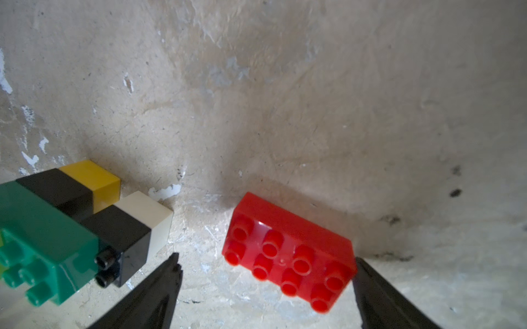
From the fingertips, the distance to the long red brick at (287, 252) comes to 0.016m.
